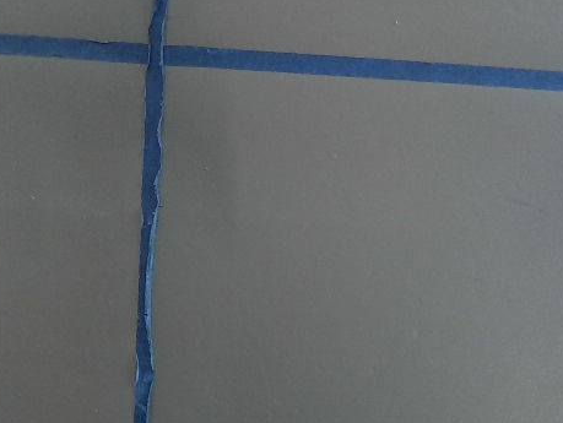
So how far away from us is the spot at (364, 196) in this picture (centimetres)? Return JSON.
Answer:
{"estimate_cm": 29.3}
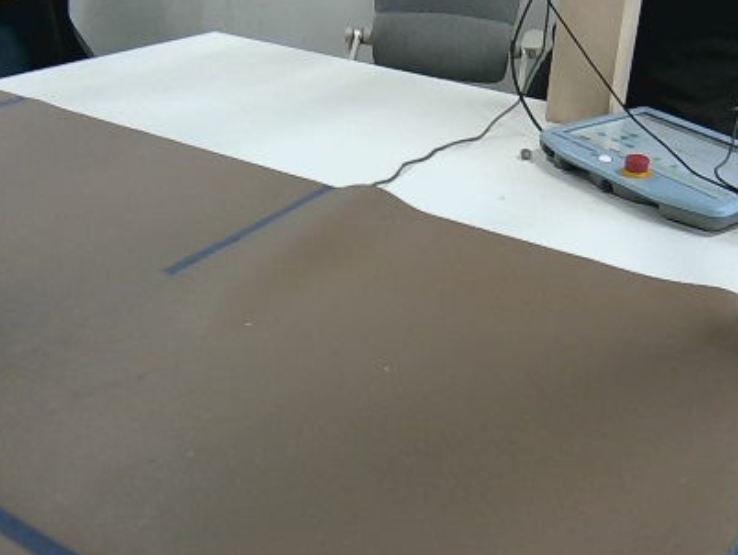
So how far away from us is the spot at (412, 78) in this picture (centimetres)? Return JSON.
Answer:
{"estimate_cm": 142.1}
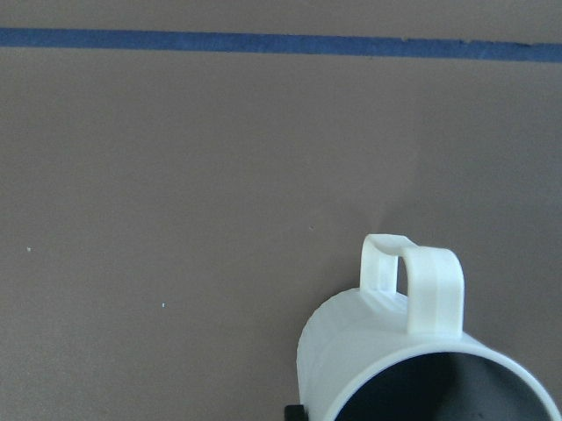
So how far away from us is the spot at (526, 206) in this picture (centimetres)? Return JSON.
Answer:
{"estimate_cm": 22.0}
